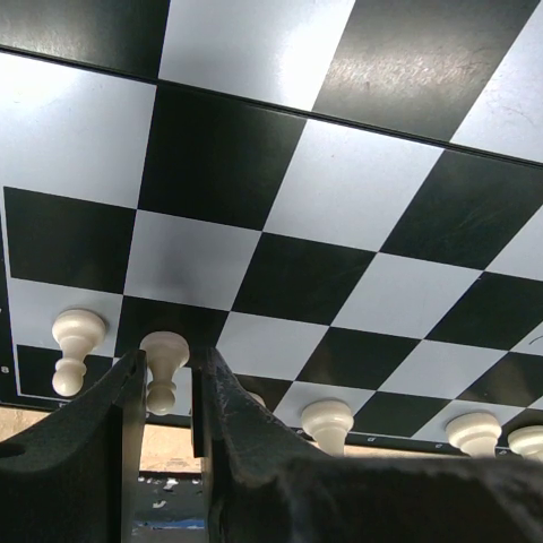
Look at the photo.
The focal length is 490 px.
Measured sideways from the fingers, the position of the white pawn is 0.4 cm to the left.
